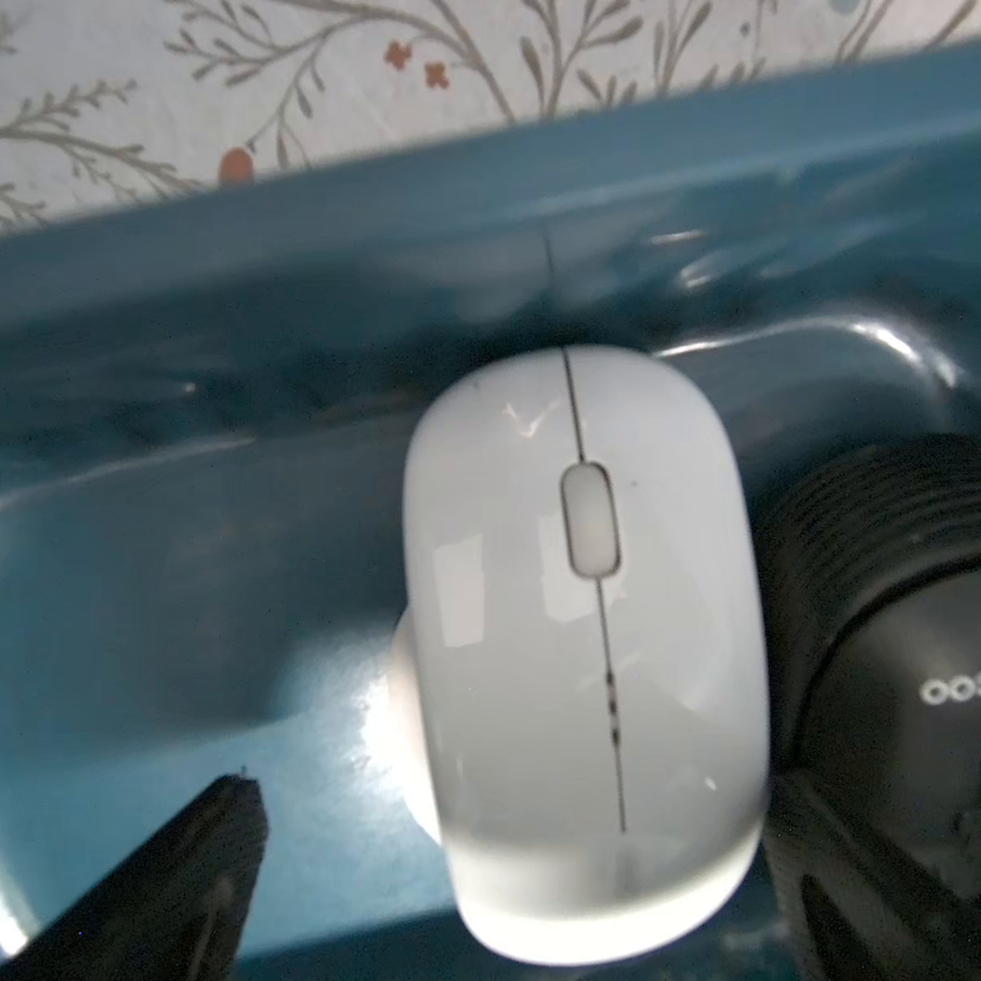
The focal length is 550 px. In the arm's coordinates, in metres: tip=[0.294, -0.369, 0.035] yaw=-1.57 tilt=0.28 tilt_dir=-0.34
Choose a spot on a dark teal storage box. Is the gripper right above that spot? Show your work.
Dark teal storage box: at (64, 441)
Spot straight below the gripper: (498, 722)
Error right in the picture: about -0.074 m
Error up in the picture: about 0.058 m
Picture right, in the arm's axes = (cos(yaw), sin(yaw)) = (cos(-1.57), sin(-1.57)) = (0.001, -1.000)
Picture up, in the arm's axes = (-sin(yaw), cos(yaw)) = (1.000, 0.001)
Move = error right * picture right + error up * picture up = -0.074 * (0.001, -1.000) + 0.058 * (1.000, 0.001) = (0.058, 0.074) m
New position = tip + move = (0.294, -0.369) + (0.058, 0.074) = (0.352, -0.295) m
Length of the move = sqrt(0.058^2 + 0.074^2) = 0.094 m
Lined up (within 0.02 m)? 0.094 >= 0.02, so no
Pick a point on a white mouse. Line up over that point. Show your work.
White mouse: at (566, 417)
Spot straight below the gripper: (498, 722)
Error right in the picture: about 0.008 m
Error up in the picture: about 0.063 m
Picture right, in the arm's axes = (cos(yaw), sin(yaw)) = (cos(-1.57), sin(-1.57)) = (0.001, -1.000)
Picture up, in the arm's axes = (-sin(yaw), cos(yaw)) = (1.000, 0.001)
Move = error right * picture right + error up * picture up = 0.008 * (0.001, -1.000) + 0.063 * (1.000, 0.001) = (0.063, -0.008) m
New position = tip + move = (0.294, -0.369) + (0.063, -0.008) = (0.357, -0.377) m
Length of the move = sqrt(0.063^2 + (-0.008)^2) = 0.064 m
Lined up to begin with (within 0.02 m)? 0.064 >= 0.02, so no
